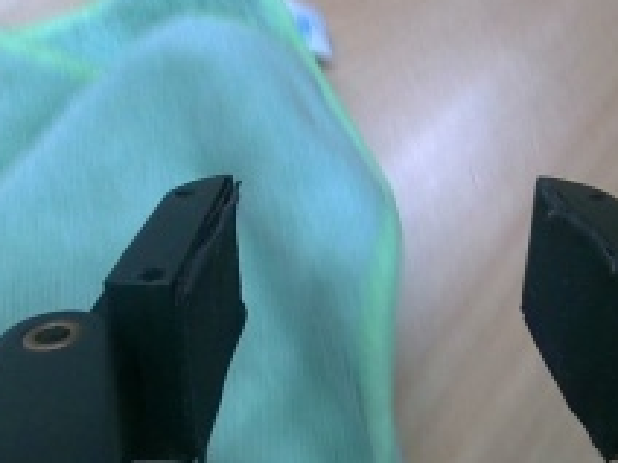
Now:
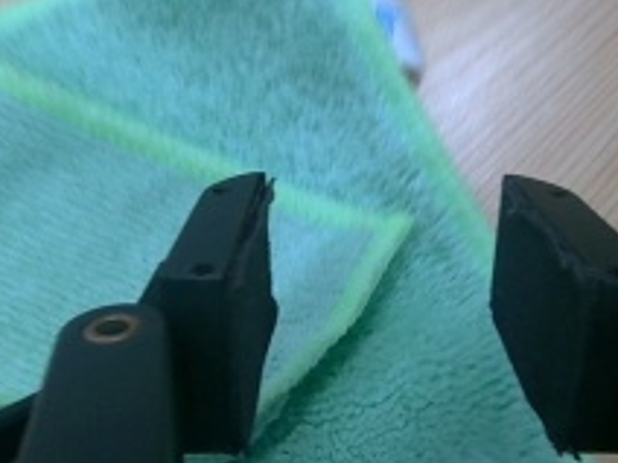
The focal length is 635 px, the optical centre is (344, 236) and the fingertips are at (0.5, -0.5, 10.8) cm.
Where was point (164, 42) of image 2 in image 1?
[152, 49]
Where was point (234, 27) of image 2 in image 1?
[202, 36]
